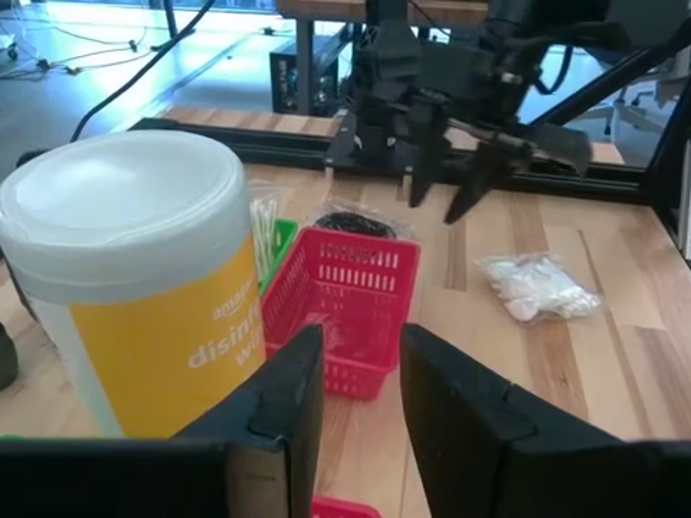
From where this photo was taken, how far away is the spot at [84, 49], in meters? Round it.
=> I'd estimate 4.37 m.
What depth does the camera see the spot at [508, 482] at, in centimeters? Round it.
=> The camera is 6 cm from the spot at [508, 482].
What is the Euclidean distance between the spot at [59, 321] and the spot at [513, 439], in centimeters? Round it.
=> approx 19 cm
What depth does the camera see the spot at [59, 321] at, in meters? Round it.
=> Roughly 0.18 m from the viewpoint.
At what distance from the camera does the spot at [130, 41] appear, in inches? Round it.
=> I'd say 178 in.
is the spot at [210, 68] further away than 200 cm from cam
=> yes
